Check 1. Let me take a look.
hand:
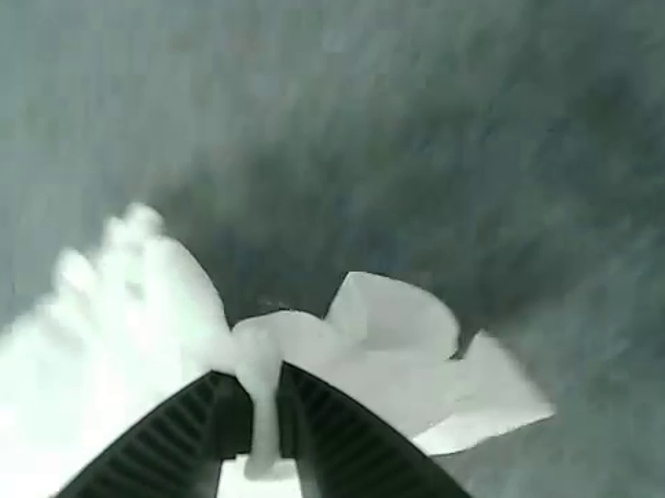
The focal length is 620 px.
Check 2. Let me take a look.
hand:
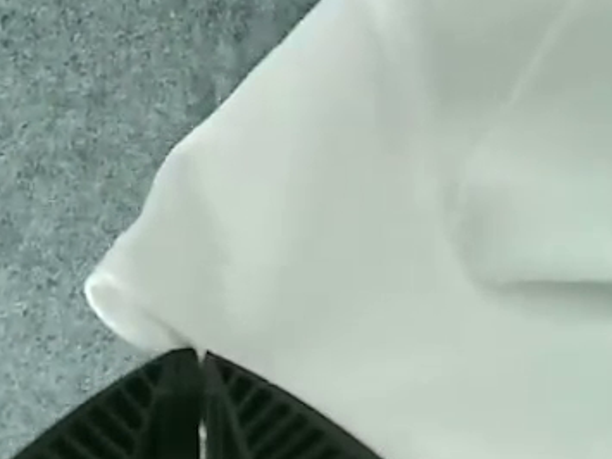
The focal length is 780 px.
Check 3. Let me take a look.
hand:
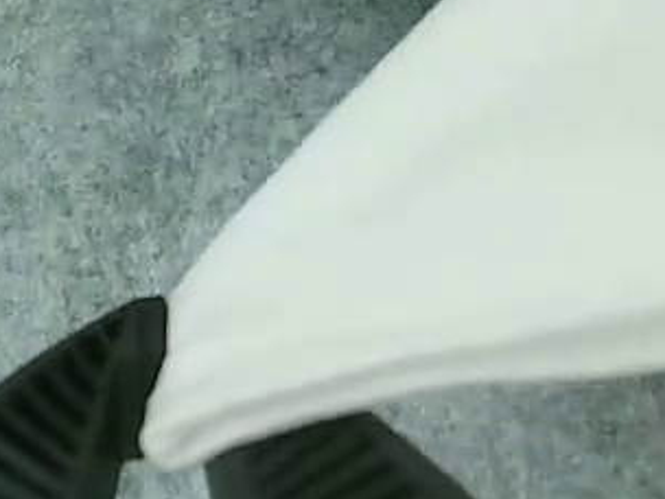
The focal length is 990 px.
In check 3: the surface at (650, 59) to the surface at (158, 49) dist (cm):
9.6
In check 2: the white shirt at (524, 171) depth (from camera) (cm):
17.6
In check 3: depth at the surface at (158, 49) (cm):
20.2
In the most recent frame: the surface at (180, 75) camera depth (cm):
20.3
